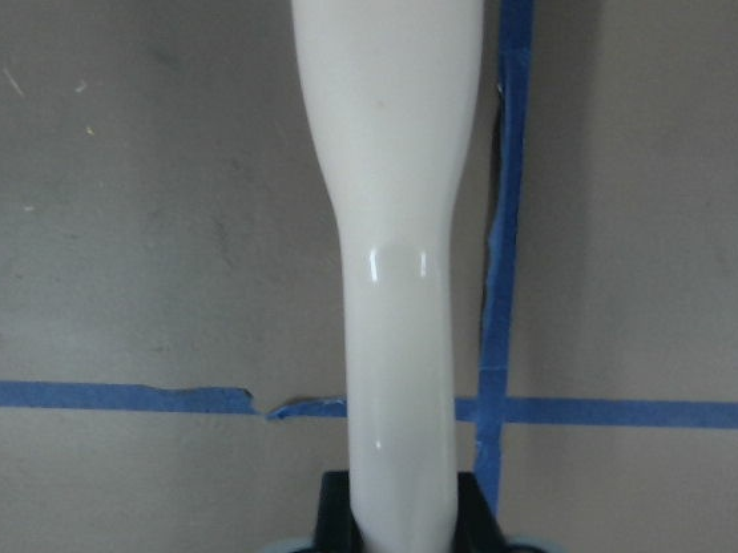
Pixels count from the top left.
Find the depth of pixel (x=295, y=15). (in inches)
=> 5.1 in
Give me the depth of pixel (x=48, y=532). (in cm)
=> 23.0 cm
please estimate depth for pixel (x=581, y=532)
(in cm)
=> 22.6 cm
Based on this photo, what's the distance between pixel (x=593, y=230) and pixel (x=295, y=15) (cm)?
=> 12.0 cm
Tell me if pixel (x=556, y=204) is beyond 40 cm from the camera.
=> no
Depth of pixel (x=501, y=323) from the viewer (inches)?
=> 8.2 in
